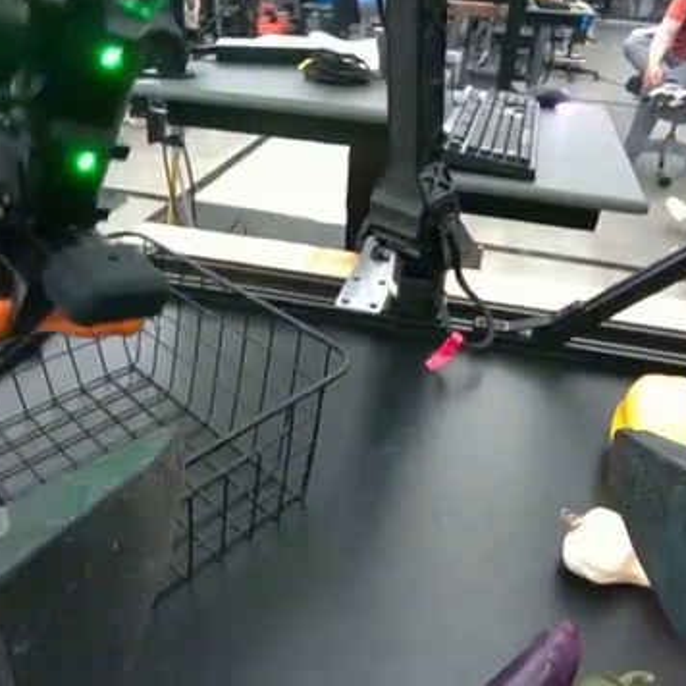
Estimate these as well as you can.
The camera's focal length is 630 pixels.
Give the lateral move that would center the gripper on the eggplant at <552, 658>.
[A] left by 0.102m
[B] right by 0.102m
Answer:
[B] right by 0.102m
Gripper frame: the eggplant at <552, 658>'s up/down offset from the tool axis?
[A] up by 0.221m
[B] down by 0.221m
Answer:
[B] down by 0.221m
How far forward along the gripper's axis does the eggplant at <552, 658> sit relative to the gripper's fingertips?
[A] 0.043m
[B] 0.164m
[C] 0.084m
[D] 0.321m
Answer:
[B] 0.164m
